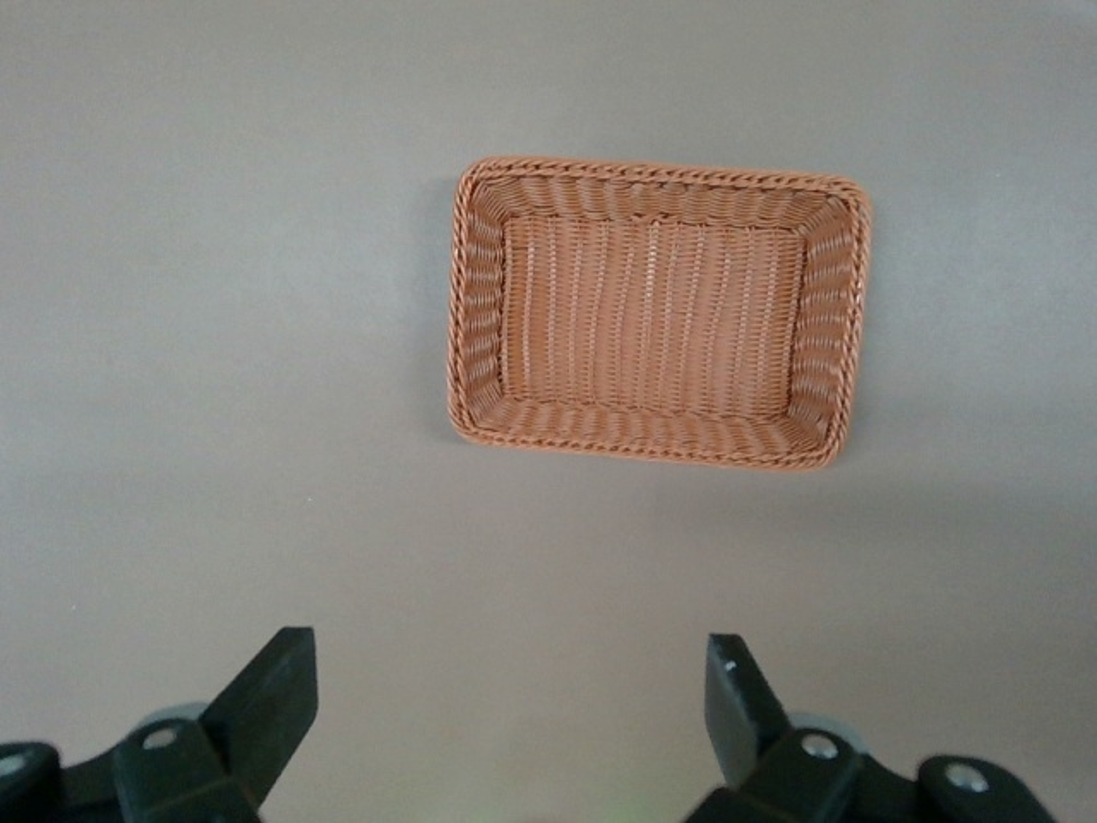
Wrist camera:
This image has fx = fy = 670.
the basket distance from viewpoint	24.3 in
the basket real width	9.7 in
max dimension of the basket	13.5 in
